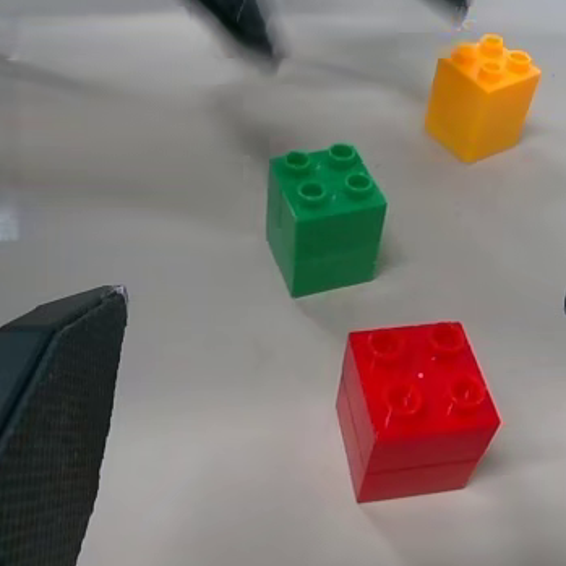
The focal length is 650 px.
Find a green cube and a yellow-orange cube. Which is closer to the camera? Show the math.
Green cube: at (325, 203), depth ≈ 19.6 cm
Yellow-orange cube: at (484, 85), depth ≈ 24.9 cm
Depths: 19.6 < 24.9
Answer: green cube
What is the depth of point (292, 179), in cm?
20.3
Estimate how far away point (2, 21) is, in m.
0.34
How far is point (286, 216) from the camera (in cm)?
20.1
